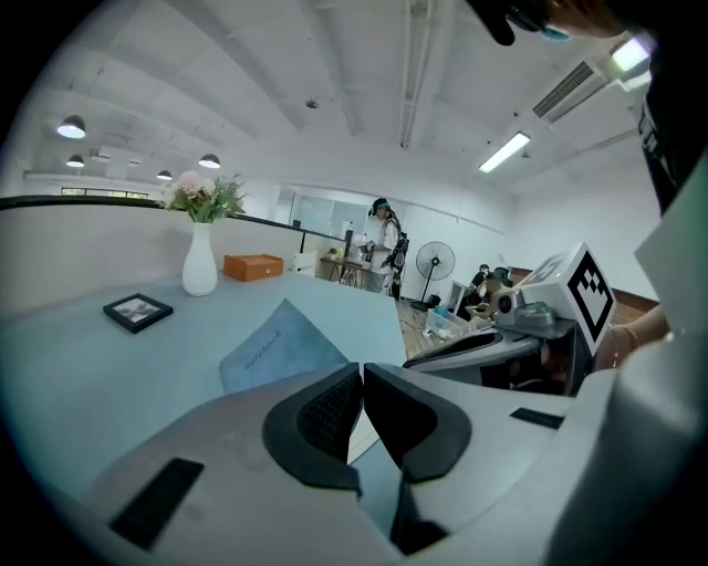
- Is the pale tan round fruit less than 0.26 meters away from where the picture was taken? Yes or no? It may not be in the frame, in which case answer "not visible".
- not visible
- Locate an orange box and estimate the distance from the camera (meters). It may not be in the frame, in which case answer "not visible".
- <253, 268>, 0.60 meters
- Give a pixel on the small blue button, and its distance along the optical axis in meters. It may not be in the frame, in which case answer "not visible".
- not visible
